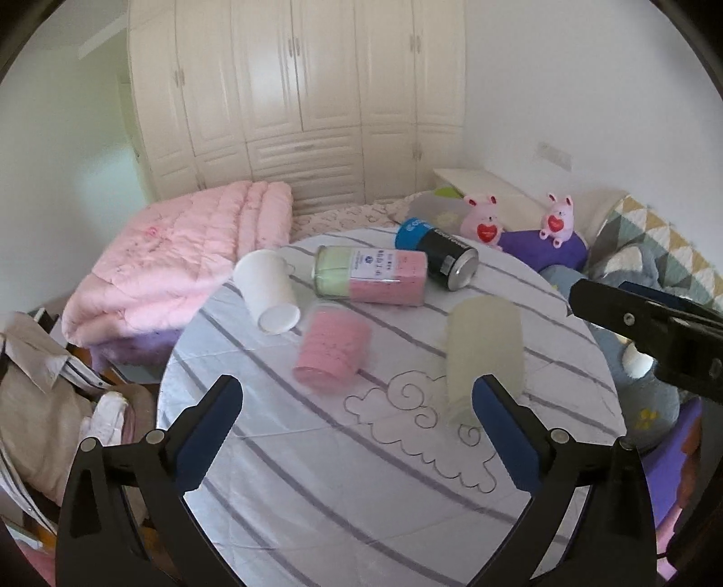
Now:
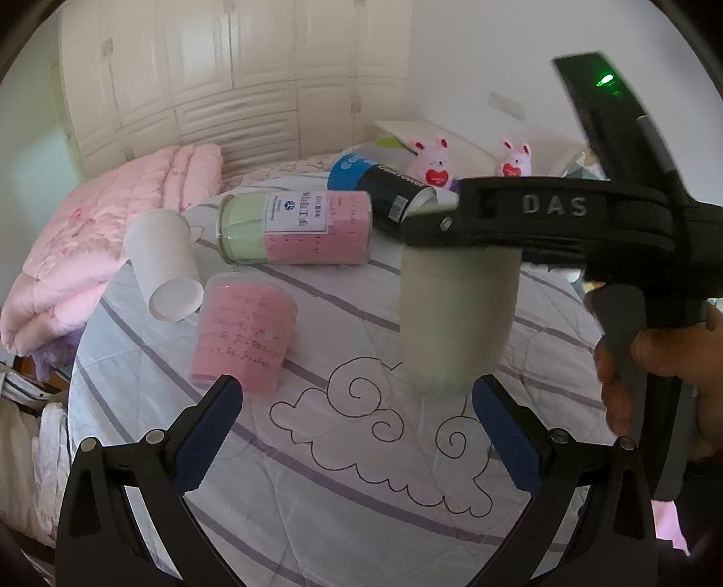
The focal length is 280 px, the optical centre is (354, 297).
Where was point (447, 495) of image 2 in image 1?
[462, 472]
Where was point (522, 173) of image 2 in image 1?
[564, 224]
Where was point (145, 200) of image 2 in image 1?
[222, 229]
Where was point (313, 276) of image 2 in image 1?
[382, 312]
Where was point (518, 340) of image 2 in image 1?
[532, 369]
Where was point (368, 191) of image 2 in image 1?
[426, 251]
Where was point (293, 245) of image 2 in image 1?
[369, 289]
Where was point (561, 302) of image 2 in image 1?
[574, 341]
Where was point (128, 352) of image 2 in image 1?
[229, 353]
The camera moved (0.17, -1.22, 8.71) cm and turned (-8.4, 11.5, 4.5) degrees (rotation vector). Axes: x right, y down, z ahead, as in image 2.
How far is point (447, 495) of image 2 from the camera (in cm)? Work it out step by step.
In image 1: (462, 472)
Lens distortion: too large to triangulate
Depth by eye ≈ 13.2 cm
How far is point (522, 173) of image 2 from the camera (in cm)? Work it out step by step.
In image 1: (564, 224)
Lens distortion: too large to triangulate
Depth by eye ≈ 63.7 cm
